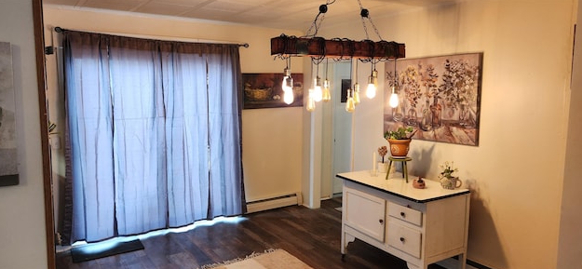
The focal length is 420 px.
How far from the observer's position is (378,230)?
132 inches

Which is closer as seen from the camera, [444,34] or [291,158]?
[444,34]

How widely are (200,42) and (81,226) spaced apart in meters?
2.18

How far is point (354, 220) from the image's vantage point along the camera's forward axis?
11.9 ft

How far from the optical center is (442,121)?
3556mm

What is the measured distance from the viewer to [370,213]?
3.44 m

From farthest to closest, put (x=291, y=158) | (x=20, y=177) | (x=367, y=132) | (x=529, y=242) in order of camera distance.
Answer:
(x=291, y=158)
(x=367, y=132)
(x=529, y=242)
(x=20, y=177)

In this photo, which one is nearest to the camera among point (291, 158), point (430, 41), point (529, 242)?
point (529, 242)

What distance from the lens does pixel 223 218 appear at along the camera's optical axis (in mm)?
4846

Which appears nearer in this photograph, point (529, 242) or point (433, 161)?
point (529, 242)

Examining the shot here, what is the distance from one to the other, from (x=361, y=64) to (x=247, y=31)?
4.52 feet

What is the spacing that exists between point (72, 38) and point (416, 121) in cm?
317

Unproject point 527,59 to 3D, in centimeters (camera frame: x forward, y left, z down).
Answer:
(300, -169, -54)

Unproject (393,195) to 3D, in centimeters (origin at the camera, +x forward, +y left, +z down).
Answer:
(321, -78, 47)

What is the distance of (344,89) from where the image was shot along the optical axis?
5638 millimetres

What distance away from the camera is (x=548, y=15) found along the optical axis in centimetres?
285

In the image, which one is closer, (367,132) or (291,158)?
(367,132)

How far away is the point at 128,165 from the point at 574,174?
3729 mm

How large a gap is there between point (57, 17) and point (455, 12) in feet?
11.3

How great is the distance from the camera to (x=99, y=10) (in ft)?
12.7

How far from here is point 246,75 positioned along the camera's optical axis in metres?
4.81

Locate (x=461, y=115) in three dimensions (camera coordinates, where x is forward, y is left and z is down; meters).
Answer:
(3.42, -1.39, -0.15)

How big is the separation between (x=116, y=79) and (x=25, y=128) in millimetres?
2602
